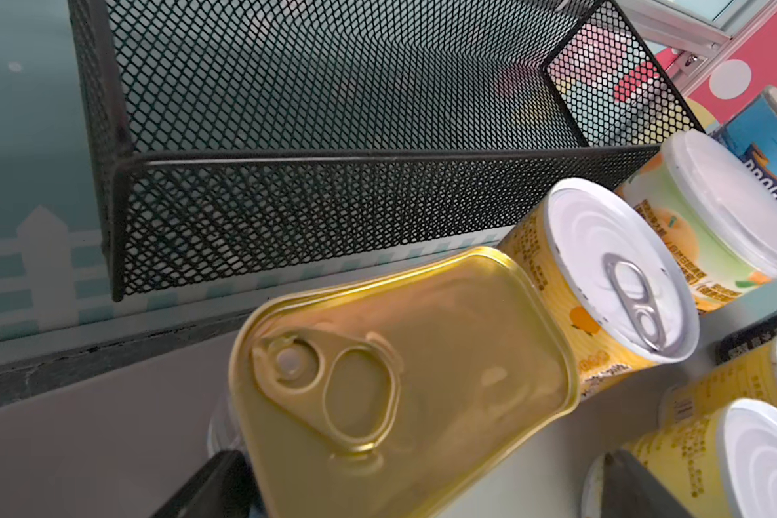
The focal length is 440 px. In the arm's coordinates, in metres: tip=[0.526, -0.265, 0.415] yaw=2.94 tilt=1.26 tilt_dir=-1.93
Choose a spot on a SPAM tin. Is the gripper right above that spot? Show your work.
SPAM tin: pixel (430, 366)
Spot straight below the gripper: (408, 485)
Gap right in the image ≈ 0.005 m
Gap up in the image ≈ 0.026 m
Image right, in the arm's axes = (cos(yaw), sin(yaw)) = (cos(2.94), sin(2.94)) = (-0.980, 0.200)
Image up, in the arm's axes = (-sin(yaw), cos(yaw)) = (-0.200, -0.980)
Move = gap right × image right + gap up × image up = 0.005 × (-0.980, 0.200) + 0.026 × (-0.200, -0.980) = (-0.010, -0.024) m
Goal = tip + move = (0.526, -0.265) + (-0.010, -0.024) = (0.516, -0.289) m
Length of the move = √((-0.010)² + (-0.024)²) = 0.026 m
Lined up (within 0.02 m)? 0.026 ≥ 0.02, so no
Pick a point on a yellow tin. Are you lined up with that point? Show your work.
Yellow tin: pixel (620, 269)
Spot straight below the gripper: (408, 485)
Gap right in the image ≈ 0.081 m
Gap up in the image ≈ 0.075 m
Image right, in the arm's axes = (cos(yaw), sin(yaw)) = (cos(2.94), sin(2.94)) = (-0.980, 0.200)
Image up, in the arm's axes = (-sin(yaw), cos(yaw)) = (-0.200, -0.980)
Move = gap right × image right + gap up × image up = 0.081 × (-0.980, 0.200) + 0.075 × (-0.200, -0.980) = (-0.094, -0.057) m
Goal = tip + move = (0.526, -0.265) + (-0.094, -0.057) = (0.432, -0.322) m
Length of the move = √((-0.094)² + (-0.057)²) = 0.110 m
Lined up (within 0.02 m)? 0.110 ≥ 0.02, so no
